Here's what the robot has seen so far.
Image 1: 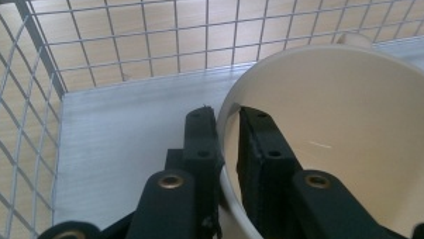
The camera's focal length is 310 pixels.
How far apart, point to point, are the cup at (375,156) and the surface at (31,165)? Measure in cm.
23.4 cm.
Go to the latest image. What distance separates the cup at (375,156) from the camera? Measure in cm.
17.3 cm.
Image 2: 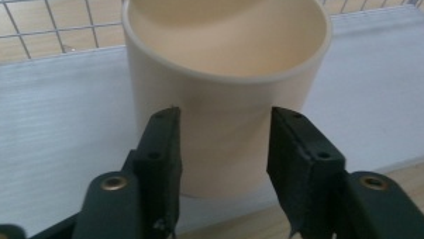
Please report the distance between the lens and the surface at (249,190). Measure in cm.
17.6 cm.
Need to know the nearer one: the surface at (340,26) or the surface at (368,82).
The surface at (368,82).
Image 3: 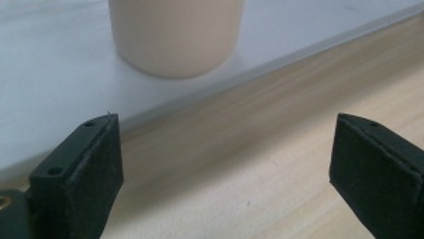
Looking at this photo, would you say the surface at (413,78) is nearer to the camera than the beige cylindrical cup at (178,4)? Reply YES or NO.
NO.
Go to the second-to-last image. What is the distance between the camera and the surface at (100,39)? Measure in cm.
25.6 cm.
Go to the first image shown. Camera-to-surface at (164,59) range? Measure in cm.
30.5 cm.
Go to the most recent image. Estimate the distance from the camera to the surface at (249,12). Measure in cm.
25.1 cm.
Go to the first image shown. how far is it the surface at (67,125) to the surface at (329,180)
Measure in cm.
21.3 cm.
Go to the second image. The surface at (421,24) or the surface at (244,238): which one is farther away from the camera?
The surface at (421,24).
